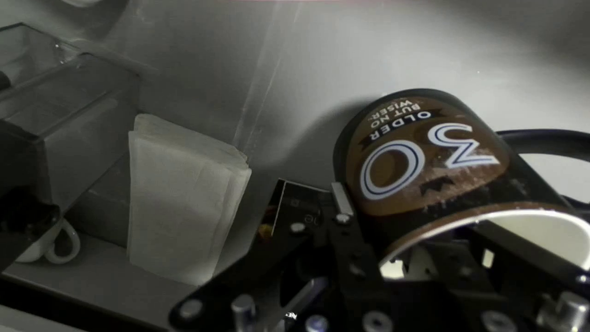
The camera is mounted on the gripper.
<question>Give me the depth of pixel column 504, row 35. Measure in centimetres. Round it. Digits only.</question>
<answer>18</answer>
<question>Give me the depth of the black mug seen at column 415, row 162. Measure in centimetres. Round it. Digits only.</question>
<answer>13</answer>
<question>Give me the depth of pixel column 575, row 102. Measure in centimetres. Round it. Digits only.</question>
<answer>20</answer>
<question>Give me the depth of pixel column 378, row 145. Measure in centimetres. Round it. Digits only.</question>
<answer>15</answer>
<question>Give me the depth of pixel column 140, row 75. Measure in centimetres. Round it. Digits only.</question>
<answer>23</answer>
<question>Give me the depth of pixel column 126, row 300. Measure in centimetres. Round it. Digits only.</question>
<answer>33</answer>
